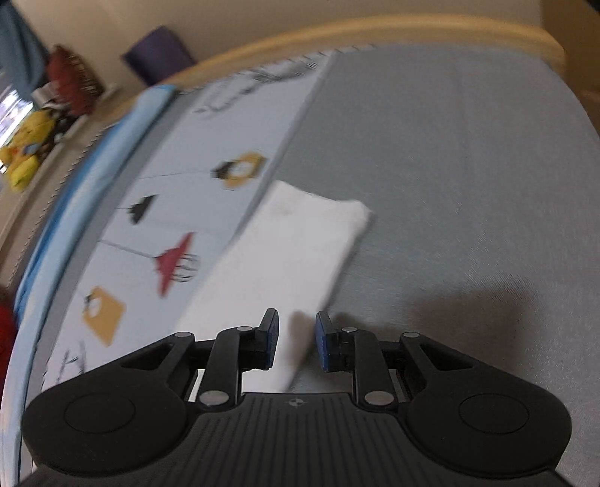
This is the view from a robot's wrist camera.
Seen from the camera, the spot at pixel column 381, row 24 lies further off than the spot at pixel column 272, row 215 by about 8.2 centimetres.
Relative to the camera, the spot at pixel column 448, row 270 sits at a depth of 16.4 centimetres.
The spot at pixel column 270, row 15 appears at a camera distance of 65.6 centimetres.
Checking the spot at pixel column 377, row 145 against the spot at pixel column 269, row 427, the farther from the camera turns out to be the spot at pixel column 377, row 145.
From the viewpoint of this photo, the spot at pixel column 95, row 214 is 47.9 centimetres away.
The estimated distance from the spot at pixel column 381, row 24 to the spot at pixel column 377, row 145 is 29.2 centimetres.
